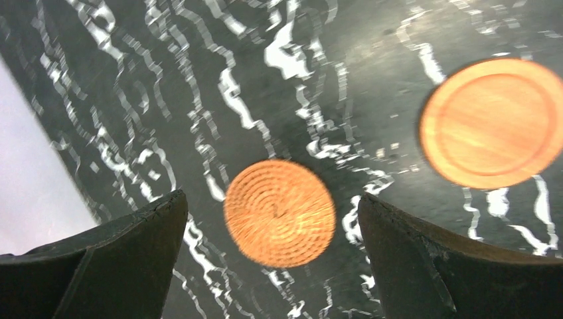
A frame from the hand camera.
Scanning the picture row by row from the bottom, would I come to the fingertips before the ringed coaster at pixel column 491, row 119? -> Yes.
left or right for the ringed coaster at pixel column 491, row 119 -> Right, that's it.
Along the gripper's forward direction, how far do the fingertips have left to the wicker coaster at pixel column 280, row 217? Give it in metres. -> About 0.04 metres along the axis.
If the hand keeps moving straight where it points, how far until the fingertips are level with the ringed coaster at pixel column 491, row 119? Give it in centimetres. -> Still 6 centimetres.
